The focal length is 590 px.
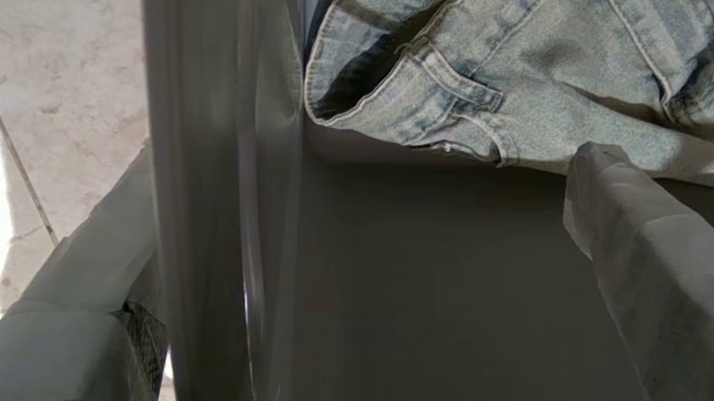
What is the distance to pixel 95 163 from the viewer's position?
0.386 meters

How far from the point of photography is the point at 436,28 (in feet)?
0.847

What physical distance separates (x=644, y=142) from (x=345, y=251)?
168 mm

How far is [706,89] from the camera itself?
29.0 cm

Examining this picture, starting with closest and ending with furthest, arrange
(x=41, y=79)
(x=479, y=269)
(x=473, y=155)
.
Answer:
(x=479, y=269) → (x=473, y=155) → (x=41, y=79)

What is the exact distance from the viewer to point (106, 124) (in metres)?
0.374

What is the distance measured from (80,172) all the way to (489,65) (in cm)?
27.6

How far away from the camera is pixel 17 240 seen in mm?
407

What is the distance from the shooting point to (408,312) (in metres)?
0.228

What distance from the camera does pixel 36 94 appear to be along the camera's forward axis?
0.360m

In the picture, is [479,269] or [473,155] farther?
[473,155]

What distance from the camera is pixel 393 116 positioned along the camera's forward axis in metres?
0.276

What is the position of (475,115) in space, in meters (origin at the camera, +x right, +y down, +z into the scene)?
(0.058, -0.042, 0.287)

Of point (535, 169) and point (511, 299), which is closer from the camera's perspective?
point (511, 299)

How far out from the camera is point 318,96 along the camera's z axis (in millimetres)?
266

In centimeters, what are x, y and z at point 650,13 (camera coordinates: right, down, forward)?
(13.5, -8.6, 26.9)

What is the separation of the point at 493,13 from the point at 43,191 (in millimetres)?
314

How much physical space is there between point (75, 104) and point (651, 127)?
1.106 feet

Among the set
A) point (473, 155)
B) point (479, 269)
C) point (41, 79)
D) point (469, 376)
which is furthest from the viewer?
point (41, 79)

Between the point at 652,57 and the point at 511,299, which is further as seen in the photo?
the point at 652,57

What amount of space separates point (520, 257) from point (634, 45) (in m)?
0.121

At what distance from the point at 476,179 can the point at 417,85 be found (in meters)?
0.059

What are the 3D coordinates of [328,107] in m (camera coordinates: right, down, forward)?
(-0.013, -0.043, 0.267)
